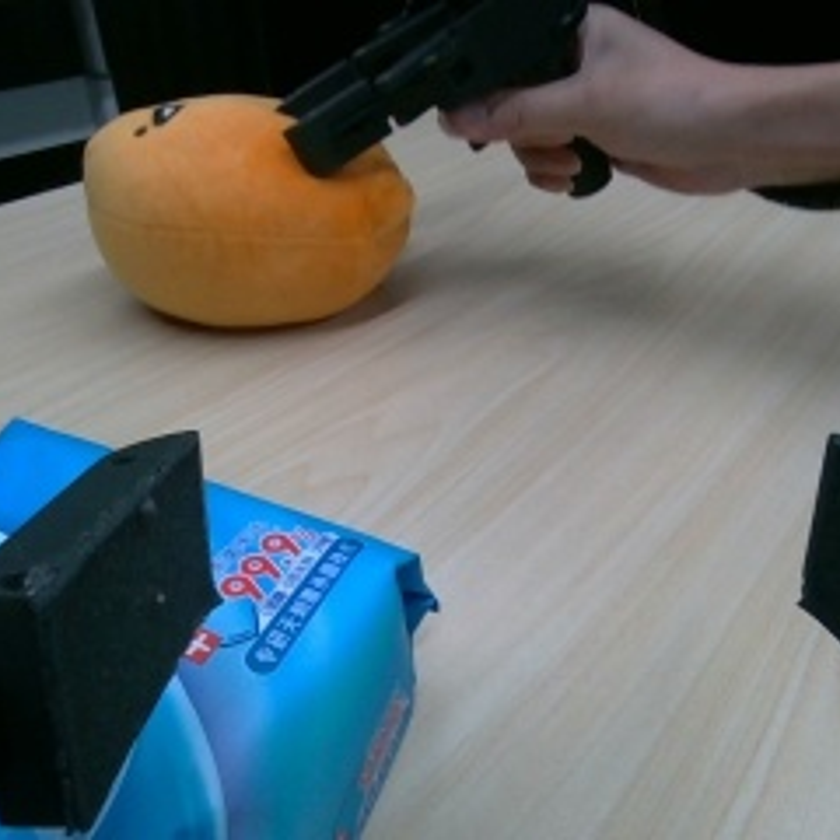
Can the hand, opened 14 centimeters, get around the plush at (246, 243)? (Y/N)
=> Y
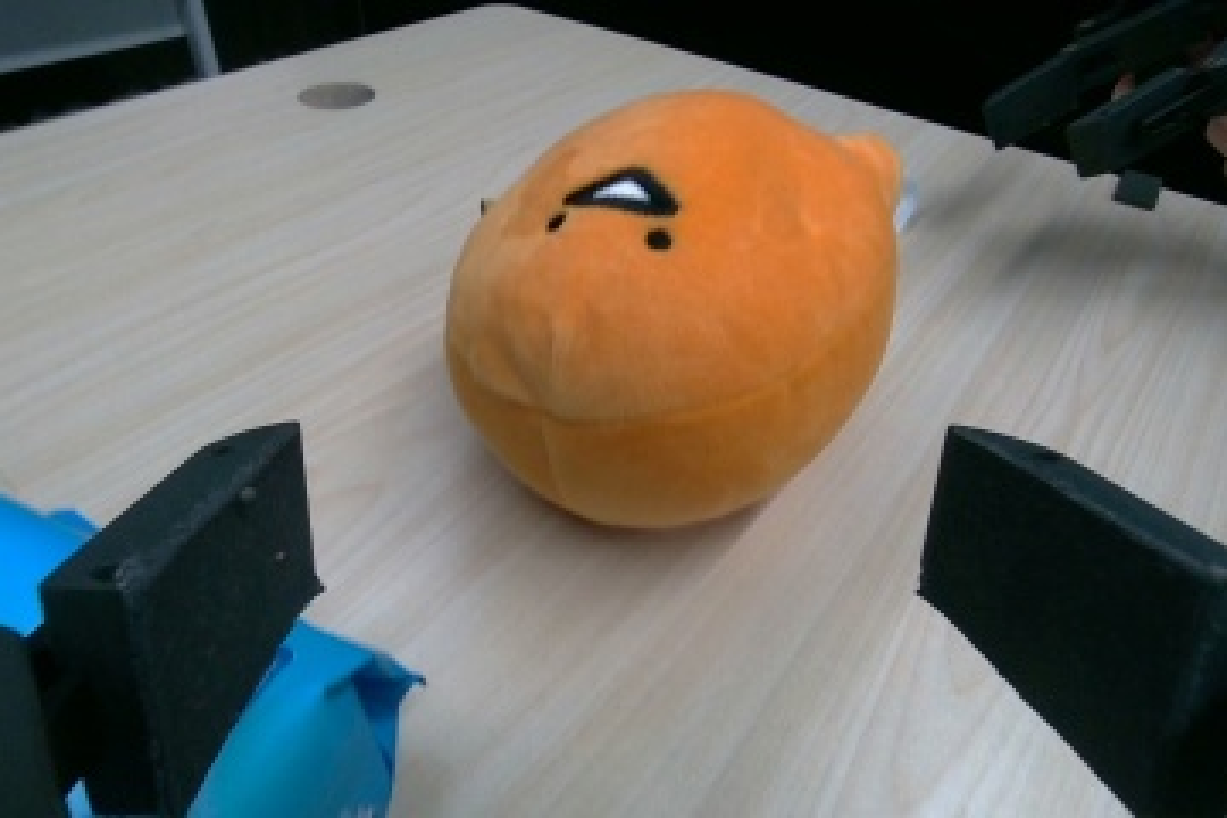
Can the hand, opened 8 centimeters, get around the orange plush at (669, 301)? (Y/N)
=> N
